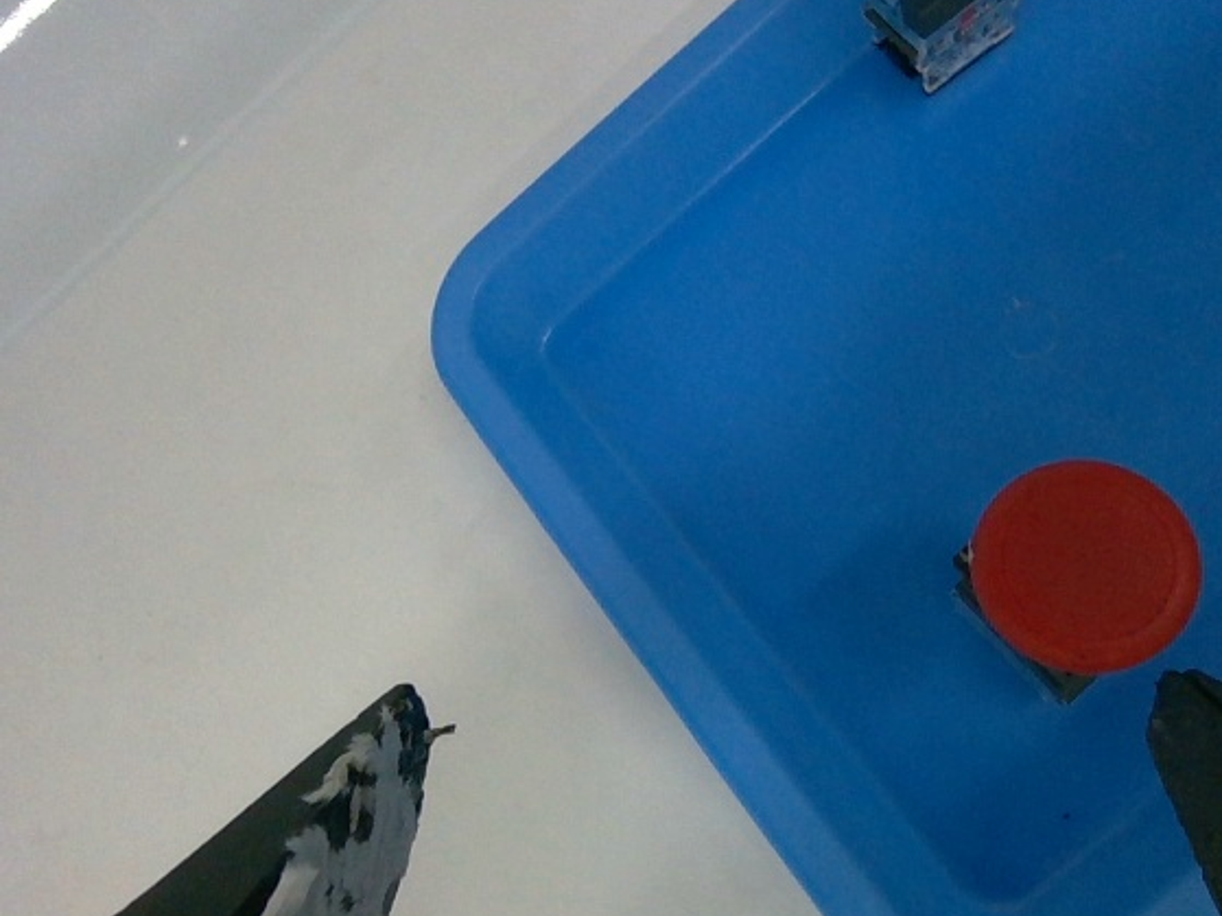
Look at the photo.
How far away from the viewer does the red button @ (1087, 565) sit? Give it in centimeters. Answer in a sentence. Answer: The distance between the lens and the red button @ (1087, 565) is 15.2 centimeters.
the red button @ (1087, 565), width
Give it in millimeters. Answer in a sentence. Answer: In reality, the red button @ (1087, 565) is 38 millimeters wide.
